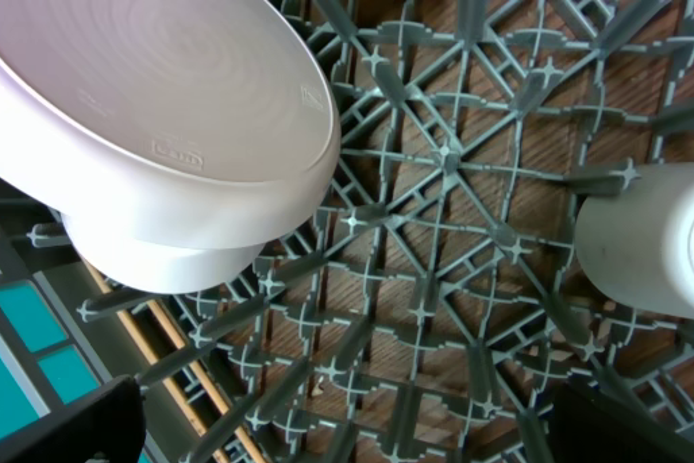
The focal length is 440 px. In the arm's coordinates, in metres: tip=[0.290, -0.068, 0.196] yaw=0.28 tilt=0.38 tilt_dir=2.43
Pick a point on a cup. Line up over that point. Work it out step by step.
Cup: at (687, 243)
Where the gripper would land: (411, 264)
Error right in the image: about 0.105 m
Error up in the image: about 0.027 m
Image right, in the arm's axes = (cos(yaw), sin(yaw)) = (cos(0.28), sin(0.28)) = (0.961, 0.276)
Image up, in the arm's axes = (-sin(yaw), cos(yaw)) = (-0.276, 0.961)
Move = error right * image right + error up * image up = 0.105 * (0.961, 0.276) + 0.027 * (-0.276, 0.961) = (0.093, 0.055) m
New position = tip + move = (0.290, -0.068) + (0.093, 0.055) = (0.383, -0.013) m
Length of the move = sqrt(0.093^2 + 0.055^2) = 0.108 m
Lined up to begin with (within 0.02 m)? 0.108 >= 0.02, so no
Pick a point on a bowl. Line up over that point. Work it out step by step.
Bowl: at (149, 123)
Where the gripper would land: (411, 264)
Error right in the image: about -0.080 m
Error up in the image: about 0.069 m
Image right, in the arm's axes = (cos(yaw), sin(yaw)) = (cos(0.28), sin(0.28)) = (0.961, 0.276)
Image up, in the arm's axes = (-sin(yaw), cos(yaw)) = (-0.276, 0.961)
Move = error right * image right + error up * image up = -0.080 * (0.961, 0.276) + 0.069 * (-0.276, 0.961) = (-0.096, 0.044) m
New position = tip + move = (0.290, -0.068) + (-0.096, 0.044) = (0.194, -0.024) m
Length of the move = sqrt((-0.096)^2 + 0.044^2) = 0.106 m
Lined up to begin with (within 0.02 m)? 0.106 >= 0.02, so no
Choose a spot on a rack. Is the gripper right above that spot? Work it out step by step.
Rack: at (458, 162)
Where the gripper would land: (411, 264)
Error right in the image: about 0.026 m
Error up in the image: about 0.063 m
Image right, in the arm's axes = (cos(yaw), sin(yaw)) = (cos(0.28), sin(0.28)) = (0.961, 0.276)
Image up, in the arm's axes = (-sin(yaw), cos(yaw)) = (-0.276, 0.961)
Move = error right * image right + error up * image up = 0.026 * (0.961, 0.276) + 0.063 * (-0.276, 0.961) = (0.008, 0.068) m
New position = tip + move = (0.290, -0.068) + (0.008, 0.068) = (0.298, 0.000) m
Length of the move = sqrt(0.008^2 + 0.068^2) = 0.068 m
Lined up (within 0.02 m)? 0.068 >= 0.02, so no
